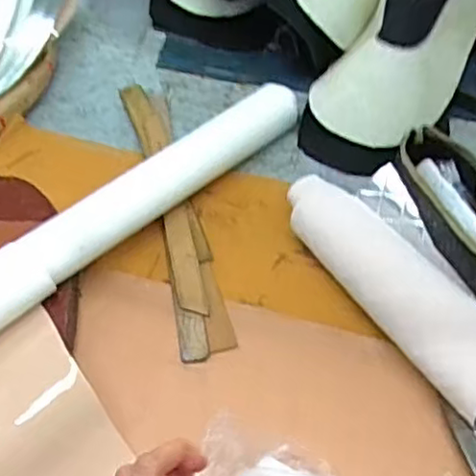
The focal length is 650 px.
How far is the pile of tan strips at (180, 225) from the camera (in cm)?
61.0
